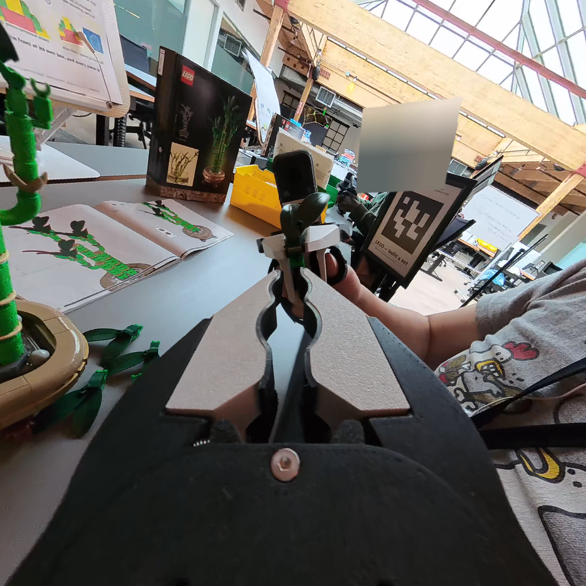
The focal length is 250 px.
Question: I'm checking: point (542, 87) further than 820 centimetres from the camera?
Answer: nope

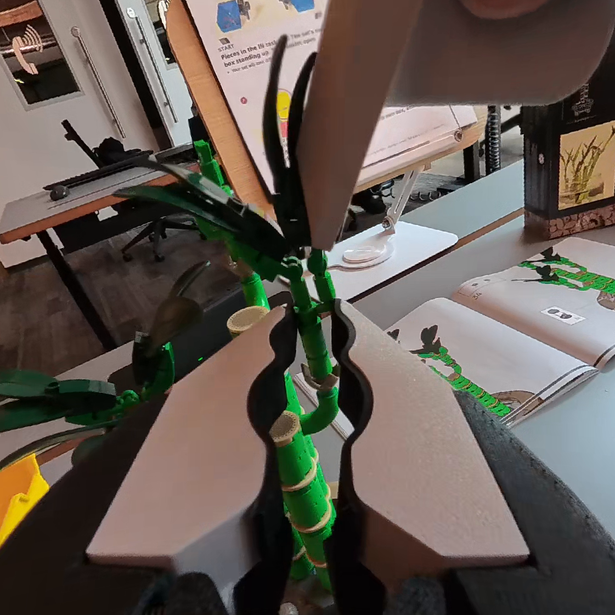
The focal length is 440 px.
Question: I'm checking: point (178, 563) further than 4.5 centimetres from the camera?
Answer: yep

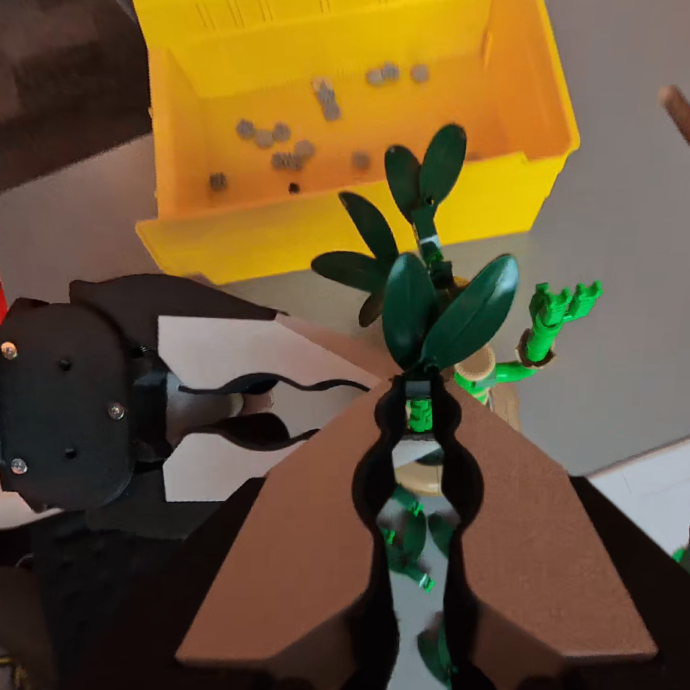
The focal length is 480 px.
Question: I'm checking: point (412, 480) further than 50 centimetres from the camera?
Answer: nope

